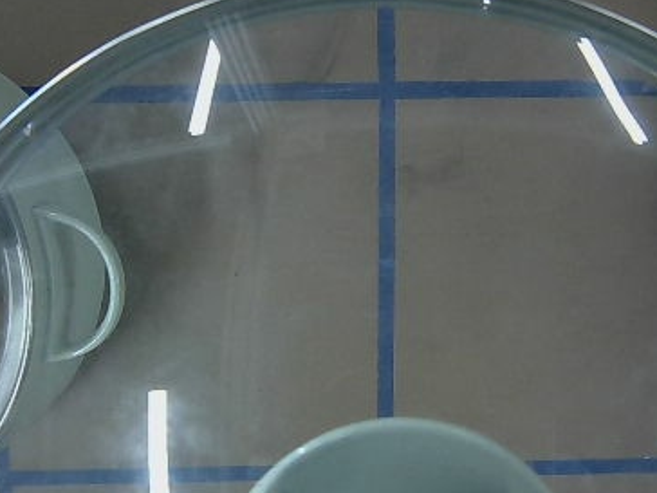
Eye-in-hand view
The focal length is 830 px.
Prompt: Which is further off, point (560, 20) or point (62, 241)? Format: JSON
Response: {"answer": "point (62, 241)"}

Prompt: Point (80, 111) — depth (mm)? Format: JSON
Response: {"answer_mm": 198}

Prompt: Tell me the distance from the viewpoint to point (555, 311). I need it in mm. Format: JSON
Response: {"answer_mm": 510}

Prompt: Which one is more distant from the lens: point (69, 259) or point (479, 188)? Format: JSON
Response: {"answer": "point (479, 188)"}

